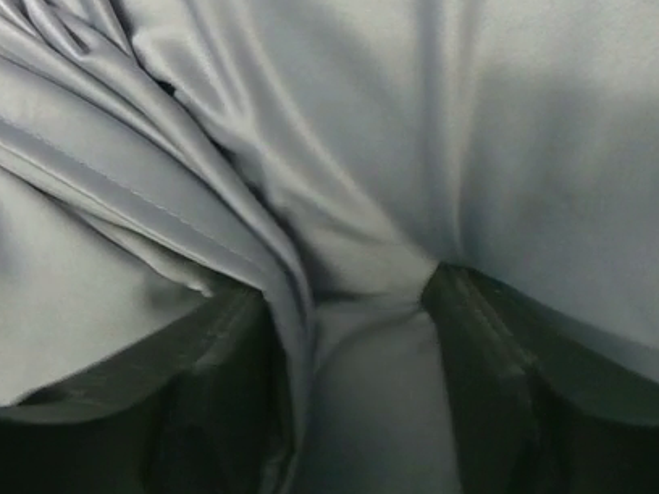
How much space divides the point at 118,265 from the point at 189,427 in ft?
0.22

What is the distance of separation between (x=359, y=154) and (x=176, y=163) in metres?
0.04

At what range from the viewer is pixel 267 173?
12.7cm

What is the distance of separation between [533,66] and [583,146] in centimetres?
1.6

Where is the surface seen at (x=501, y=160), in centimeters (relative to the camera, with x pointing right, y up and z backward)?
(3.1, 1.6, -11.3)

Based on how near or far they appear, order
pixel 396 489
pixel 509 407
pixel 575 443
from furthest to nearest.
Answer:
pixel 396 489, pixel 509 407, pixel 575 443

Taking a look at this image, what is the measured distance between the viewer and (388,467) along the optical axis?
4.62 inches

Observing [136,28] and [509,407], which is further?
[136,28]

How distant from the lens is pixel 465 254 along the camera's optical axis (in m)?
0.13

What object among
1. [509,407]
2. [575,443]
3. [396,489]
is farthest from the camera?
[396,489]

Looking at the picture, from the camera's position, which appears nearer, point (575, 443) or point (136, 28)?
point (575, 443)

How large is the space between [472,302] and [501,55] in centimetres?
4.3

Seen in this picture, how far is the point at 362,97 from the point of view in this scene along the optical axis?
0.384 ft

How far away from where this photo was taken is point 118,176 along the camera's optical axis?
130 mm

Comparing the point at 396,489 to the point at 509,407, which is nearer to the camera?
the point at 509,407

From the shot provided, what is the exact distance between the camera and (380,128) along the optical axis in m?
0.12

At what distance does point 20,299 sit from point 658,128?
0.13 meters

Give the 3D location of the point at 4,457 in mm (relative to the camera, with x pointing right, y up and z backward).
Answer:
(-22, -14, -45)

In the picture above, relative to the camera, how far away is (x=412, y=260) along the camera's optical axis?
12.9cm

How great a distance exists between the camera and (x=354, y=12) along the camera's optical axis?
4.34 inches

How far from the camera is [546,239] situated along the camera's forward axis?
0.11 m

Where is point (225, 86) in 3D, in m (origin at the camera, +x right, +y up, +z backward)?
(-0.020, 0.031, -0.123)
